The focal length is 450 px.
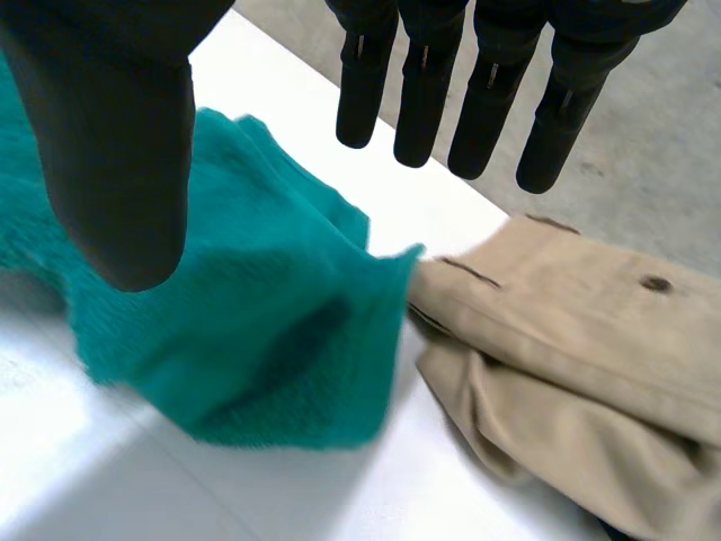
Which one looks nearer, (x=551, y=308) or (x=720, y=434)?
(x=720, y=434)

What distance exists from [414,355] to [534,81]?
17.20 inches

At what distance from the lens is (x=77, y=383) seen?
168mm

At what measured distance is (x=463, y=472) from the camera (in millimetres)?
216

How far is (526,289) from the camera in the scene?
0.275m

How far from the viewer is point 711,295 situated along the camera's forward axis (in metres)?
0.255

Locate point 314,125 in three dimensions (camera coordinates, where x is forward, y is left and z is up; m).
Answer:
(0.493, 0.046, 0.157)

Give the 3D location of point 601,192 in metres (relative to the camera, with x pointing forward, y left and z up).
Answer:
(0.550, -0.305, 0.093)

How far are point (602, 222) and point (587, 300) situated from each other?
0.356 metres

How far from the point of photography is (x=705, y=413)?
18.2 centimetres

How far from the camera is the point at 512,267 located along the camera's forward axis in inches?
12.14

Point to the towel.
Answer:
(247,327)

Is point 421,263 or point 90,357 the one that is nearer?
point 90,357

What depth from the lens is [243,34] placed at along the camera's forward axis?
610 millimetres

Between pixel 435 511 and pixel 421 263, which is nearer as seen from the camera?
pixel 435 511

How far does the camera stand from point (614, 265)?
12.15 inches

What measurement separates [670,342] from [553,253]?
119 mm

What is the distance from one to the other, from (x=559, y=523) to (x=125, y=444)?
8.11 inches
